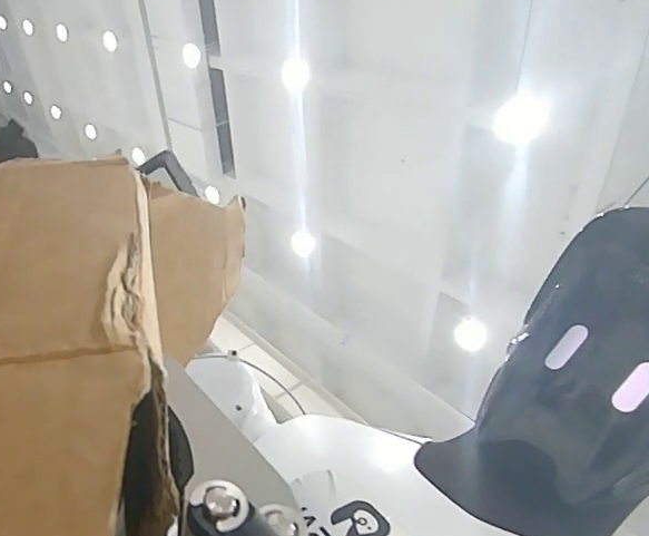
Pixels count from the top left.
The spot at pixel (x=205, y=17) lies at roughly 5162 mm from the camera.
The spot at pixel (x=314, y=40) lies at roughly 4787 mm from the camera.
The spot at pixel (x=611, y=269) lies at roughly 443 mm from the camera.
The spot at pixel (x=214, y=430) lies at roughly 103 mm from the camera.
